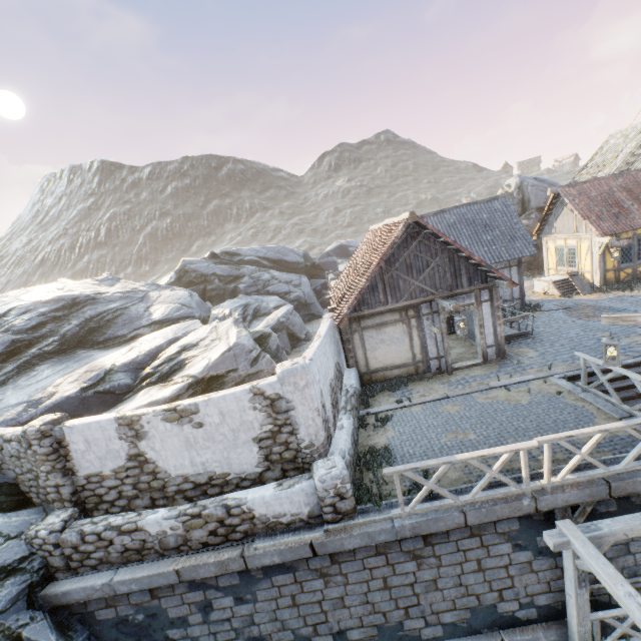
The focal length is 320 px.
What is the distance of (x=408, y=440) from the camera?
29.2 feet

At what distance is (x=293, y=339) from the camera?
19.9 m

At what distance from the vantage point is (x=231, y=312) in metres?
21.2

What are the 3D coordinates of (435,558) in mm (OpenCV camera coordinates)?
(2412, 5004, 6742)

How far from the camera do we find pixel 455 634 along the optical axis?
269 inches

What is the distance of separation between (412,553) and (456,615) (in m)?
1.65

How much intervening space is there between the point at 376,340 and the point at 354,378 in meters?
1.70

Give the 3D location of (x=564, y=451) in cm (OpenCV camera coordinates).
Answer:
(555, 298, 730)

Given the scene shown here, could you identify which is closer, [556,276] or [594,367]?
[594,367]

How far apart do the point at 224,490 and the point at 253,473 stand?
33.5 inches

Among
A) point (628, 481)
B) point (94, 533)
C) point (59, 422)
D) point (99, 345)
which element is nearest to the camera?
point (628, 481)

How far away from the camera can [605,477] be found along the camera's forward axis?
642cm

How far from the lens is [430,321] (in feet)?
37.7

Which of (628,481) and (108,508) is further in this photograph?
(108,508)

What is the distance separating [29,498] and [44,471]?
1.94 m

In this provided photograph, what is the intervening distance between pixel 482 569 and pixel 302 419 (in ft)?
15.9

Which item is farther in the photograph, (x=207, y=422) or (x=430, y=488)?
(x=207, y=422)

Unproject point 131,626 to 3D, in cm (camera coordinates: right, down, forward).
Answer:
(-413, 670, 702)

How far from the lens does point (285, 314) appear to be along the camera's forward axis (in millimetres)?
20109

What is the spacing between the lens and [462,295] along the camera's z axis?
1163 centimetres

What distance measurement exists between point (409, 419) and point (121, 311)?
17.1 metres

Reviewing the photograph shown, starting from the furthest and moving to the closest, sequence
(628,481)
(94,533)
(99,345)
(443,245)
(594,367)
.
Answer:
1. (99,345)
2. (443,245)
3. (594,367)
4. (94,533)
5. (628,481)

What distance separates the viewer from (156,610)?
275 inches
